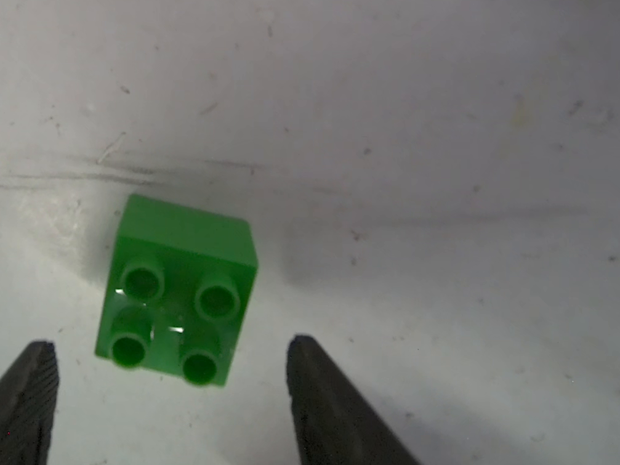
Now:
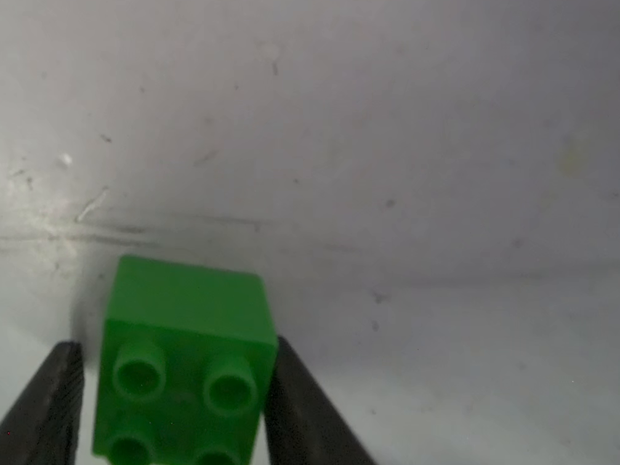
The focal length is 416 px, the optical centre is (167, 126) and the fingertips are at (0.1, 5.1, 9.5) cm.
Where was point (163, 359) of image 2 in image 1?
[163, 271]
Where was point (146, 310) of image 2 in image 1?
[151, 232]
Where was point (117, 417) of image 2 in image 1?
[120, 318]
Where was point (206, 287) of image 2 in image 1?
[207, 219]
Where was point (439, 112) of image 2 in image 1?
[409, 72]
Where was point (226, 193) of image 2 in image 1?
[226, 140]
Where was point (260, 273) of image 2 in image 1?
[247, 217]
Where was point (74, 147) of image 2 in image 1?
[97, 97]
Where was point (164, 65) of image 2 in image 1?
[176, 27]
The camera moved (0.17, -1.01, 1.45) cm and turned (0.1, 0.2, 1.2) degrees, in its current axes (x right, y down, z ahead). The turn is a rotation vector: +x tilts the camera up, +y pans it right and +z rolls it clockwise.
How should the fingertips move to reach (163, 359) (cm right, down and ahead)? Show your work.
In image 1: (163, 271)
Lens distortion: small
Corrected for the turn = (163, 271) rotated by (-0.1, -0.2, -1.2) degrees = (165, 272)
Disparity in y = 272 - 359 = -87 px
Pixels from centre = 272 - 126 = 146 px
Depth = (focal length * move down - pixels from centre * move ahead) / disparity = (416 * (-1.01) - 146 * 1.45) / (-87) = (-420.16 - 211.7) / (-87) = -631.86 / (-87) = 7.3 cm
Right of the camera: about -0.1 cm
Down from the camera: about 3.8 cm
Offset = (right, down, depth) - fingertips = (-0.1, 3.8, 7.3) - (0.1, 5.1, 9.5) = (-0.2, -1.3, -2.2) cm
Between the fingers? no
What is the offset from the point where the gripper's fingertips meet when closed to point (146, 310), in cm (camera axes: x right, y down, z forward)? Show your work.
In image 1: (151, 232)
Lens distortion: small
Corrected for the turn = (151, 232) rotated by (-0.1, -0.2, -1.2) degrees = (152, 233)
Disparity in y = 233 - 310 = -77 px
Pixels from centre = 233 - 126 = 107 px
Depth = (focal length * move down - pixels from centre * move ahead) / disparity = (416 * (-1.01) - 107 * 1.45) / (-77) = (-420.16 - 155.15) / (-77) = -575.31 / (-77) = 7.5 cm
Right of the camera: about -0.4 cm
Down from the camera: about 3.1 cm
Offset = (right, down, depth) - fingertips = (-0.4, 3.1, 7.5) - (0.1, 5.1, 9.5) = (-0.5, -2.0, -2.0) cm
Between the fingers? no
